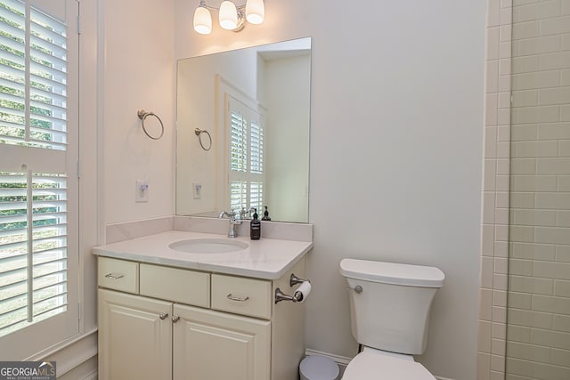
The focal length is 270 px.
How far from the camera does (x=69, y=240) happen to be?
1268mm

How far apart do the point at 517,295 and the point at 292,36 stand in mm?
1752

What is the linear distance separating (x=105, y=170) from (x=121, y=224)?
0.32 metres

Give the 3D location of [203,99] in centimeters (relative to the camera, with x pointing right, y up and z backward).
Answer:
(-56, 62, -187)

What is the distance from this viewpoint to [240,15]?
1.70 m

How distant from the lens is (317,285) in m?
1.61

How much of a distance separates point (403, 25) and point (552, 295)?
1441 millimetres

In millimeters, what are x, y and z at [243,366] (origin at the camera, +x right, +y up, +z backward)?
(-167, -712, -1105)

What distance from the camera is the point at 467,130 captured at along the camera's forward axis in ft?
4.42

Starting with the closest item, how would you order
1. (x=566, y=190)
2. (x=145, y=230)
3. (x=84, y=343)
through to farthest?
(x=566, y=190) → (x=84, y=343) → (x=145, y=230)

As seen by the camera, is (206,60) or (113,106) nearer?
(113,106)

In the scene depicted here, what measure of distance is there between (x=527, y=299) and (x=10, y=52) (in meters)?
2.34

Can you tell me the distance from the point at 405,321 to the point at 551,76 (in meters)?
1.22

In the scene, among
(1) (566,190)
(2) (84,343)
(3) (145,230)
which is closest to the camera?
(1) (566,190)

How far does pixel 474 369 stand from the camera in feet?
4.49

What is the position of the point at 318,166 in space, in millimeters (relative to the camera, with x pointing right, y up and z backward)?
(196, 136, -1604)

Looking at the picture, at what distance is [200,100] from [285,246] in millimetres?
1156

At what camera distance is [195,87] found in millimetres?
1893

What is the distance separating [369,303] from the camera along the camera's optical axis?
1309 millimetres

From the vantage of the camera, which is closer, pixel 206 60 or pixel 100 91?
pixel 100 91

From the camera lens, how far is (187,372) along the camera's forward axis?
121 centimetres

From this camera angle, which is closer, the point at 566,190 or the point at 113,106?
the point at 566,190

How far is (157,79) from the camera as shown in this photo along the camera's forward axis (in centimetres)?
179
